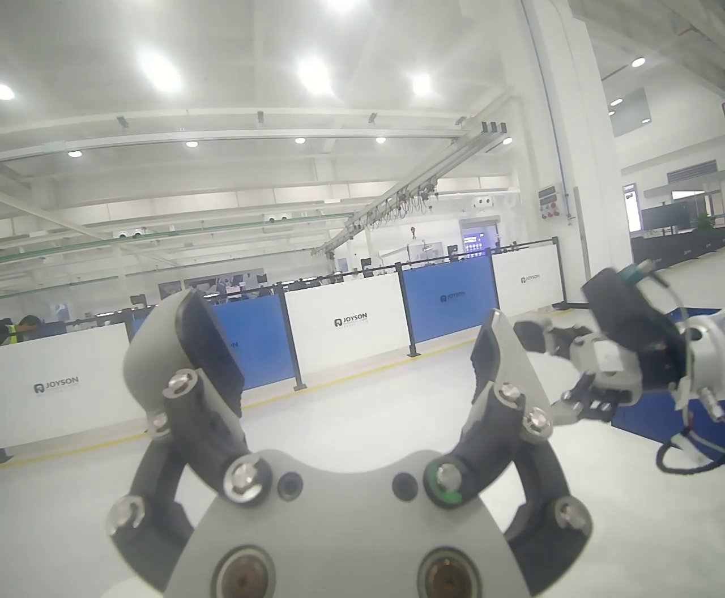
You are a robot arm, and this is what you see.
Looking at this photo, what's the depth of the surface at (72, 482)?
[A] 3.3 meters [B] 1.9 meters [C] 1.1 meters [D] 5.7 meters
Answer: B
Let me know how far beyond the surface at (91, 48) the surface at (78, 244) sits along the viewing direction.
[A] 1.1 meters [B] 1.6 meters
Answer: B
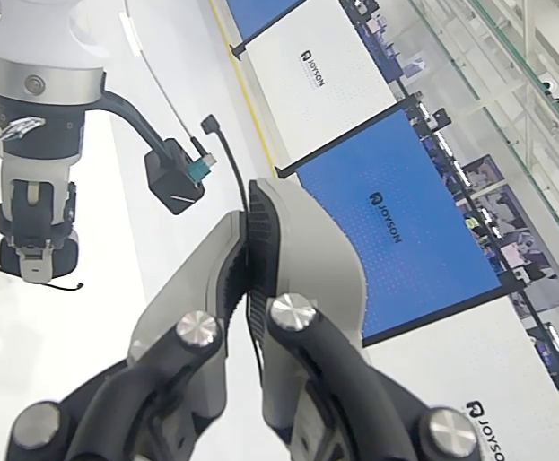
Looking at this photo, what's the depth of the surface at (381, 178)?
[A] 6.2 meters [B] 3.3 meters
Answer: B
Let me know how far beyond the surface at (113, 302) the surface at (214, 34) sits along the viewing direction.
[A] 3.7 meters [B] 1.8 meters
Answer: A
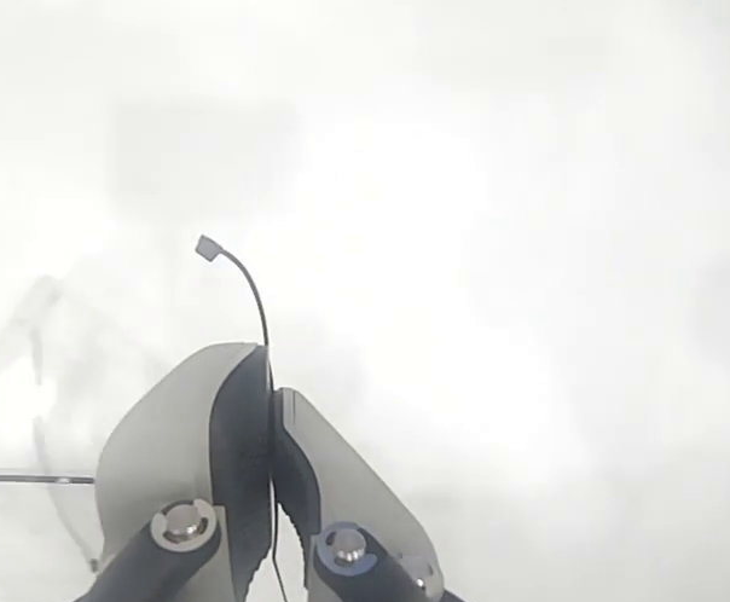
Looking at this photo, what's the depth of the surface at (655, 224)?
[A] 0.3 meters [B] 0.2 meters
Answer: A
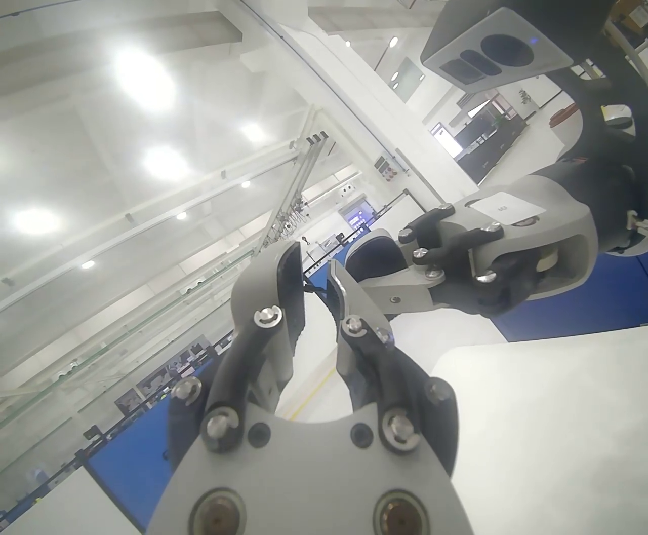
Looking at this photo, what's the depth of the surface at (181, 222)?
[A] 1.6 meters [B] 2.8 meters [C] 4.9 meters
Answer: C
